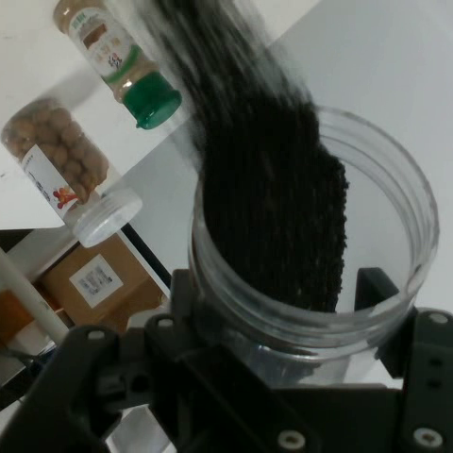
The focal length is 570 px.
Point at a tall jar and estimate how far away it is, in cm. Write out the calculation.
Location: (62, 162)
Opposite edges: (21, 110), (117, 230)
Size in the image = sqrt((117 - 21)^2 + (230 - 110)^2) = 154 px
Physical size ≈ 12.8 cm
Depth = focal length * physical size / size in the image = 570 * 12.8 / 154 = 47.4 cm
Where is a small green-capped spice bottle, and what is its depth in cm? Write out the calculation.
Location: (134, 77)
Opposite edges: (98, 72), (135, 42)
Size in the image = sqrt((135 - 98)^2 + (72 - 42)^2) = 48 px
Physical size ≈ 3.3 cm
Depth = focal length * physical size / size in the image = 570 * 3.3 / 48 = 39.2 cm
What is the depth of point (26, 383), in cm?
129.4
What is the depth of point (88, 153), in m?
0.481
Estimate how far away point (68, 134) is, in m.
0.481
